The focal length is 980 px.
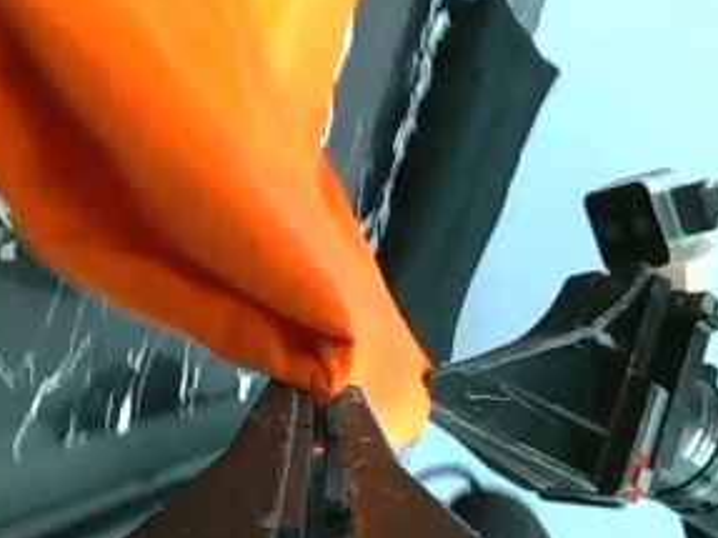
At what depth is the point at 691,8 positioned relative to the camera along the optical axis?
808 mm

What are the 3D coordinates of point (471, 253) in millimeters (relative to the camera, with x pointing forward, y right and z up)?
(742, 85, 11)

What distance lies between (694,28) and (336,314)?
0.737 meters

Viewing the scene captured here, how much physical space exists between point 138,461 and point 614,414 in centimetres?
19.1

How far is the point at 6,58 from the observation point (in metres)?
0.178

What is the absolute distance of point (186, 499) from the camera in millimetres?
94

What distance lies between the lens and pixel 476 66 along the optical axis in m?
0.577

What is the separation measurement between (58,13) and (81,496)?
21.2cm

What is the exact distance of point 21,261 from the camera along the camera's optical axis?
0.264 meters

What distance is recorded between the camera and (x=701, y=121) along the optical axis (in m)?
0.805

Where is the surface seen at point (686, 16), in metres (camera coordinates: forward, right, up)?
(0.808, 0.269, 0.208)

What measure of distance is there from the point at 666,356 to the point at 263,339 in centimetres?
28.9

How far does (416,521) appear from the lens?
0.296ft

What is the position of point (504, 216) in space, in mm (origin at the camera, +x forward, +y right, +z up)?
(853, 126, 46)

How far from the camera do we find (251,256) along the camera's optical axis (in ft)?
0.530

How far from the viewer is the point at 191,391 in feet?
1.300

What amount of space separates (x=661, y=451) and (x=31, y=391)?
24.4cm
